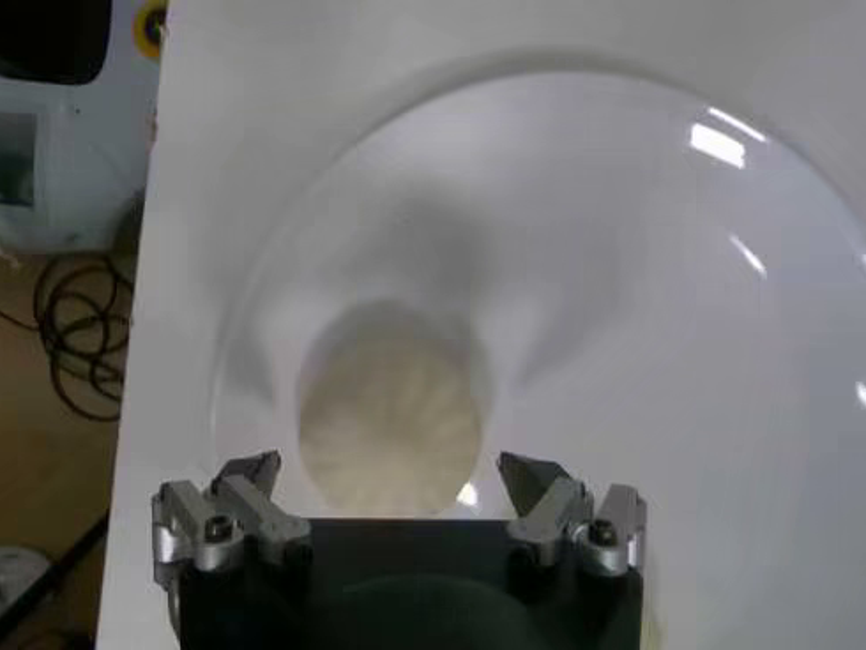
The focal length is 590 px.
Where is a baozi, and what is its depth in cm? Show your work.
Location: (391, 412)
Edges: (302, 418), (482, 428)
Span in the image = √((482 − 302)² + (428 − 418)²) = 180 px
True span ≈ 7.7 cm
Depth = focal length × true span ÷ span in the image = 590 × 7.7 ÷ 180 = 25.2 cm
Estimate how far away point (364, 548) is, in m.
0.157
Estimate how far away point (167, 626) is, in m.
0.275
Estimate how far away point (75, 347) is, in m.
1.054
